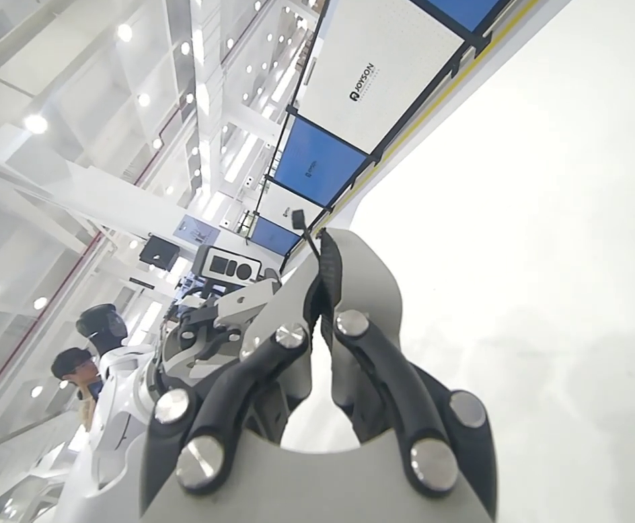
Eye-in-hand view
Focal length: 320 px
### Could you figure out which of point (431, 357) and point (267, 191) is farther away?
Point (267, 191).

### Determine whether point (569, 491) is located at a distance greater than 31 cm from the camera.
Nope.

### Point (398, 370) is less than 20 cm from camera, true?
Yep.

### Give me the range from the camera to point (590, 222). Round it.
About 18 cm.

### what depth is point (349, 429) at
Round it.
About 34 cm.

